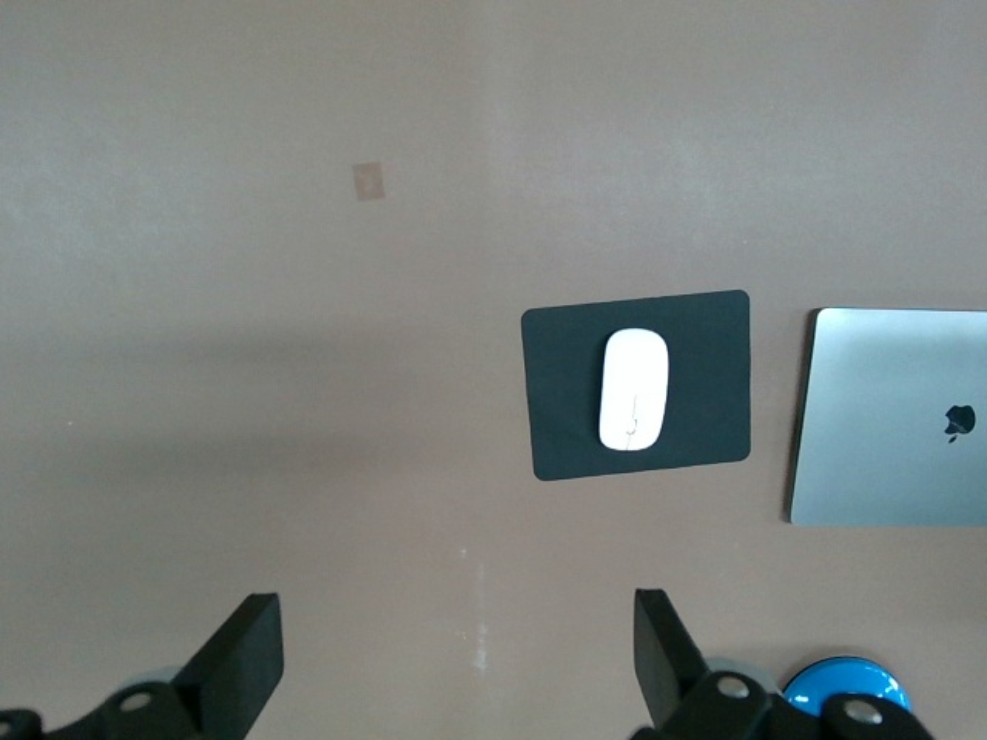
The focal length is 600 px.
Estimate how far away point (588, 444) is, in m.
0.56
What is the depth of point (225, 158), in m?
0.50
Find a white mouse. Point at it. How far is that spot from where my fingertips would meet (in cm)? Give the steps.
Where the fingertips would meet: pixel (460, 602), depth ≈ 16.4 cm
White mouse: pixel (636, 361), depth ≈ 52.7 cm
Forward = object depth - fingertip depth = 52.7 - 16.4 = 36.3 cm
Right of the fingertips ≈ 13.2 cm
Down from the fingertips ≈ -7.6 cm
Straight-line distance = sqrt(forward^2 + right^2 + down^2) = sqrt(36.3^2 + 13.2^2 + (-7.6)^2) = 39.4 cm
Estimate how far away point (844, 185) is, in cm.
52.3
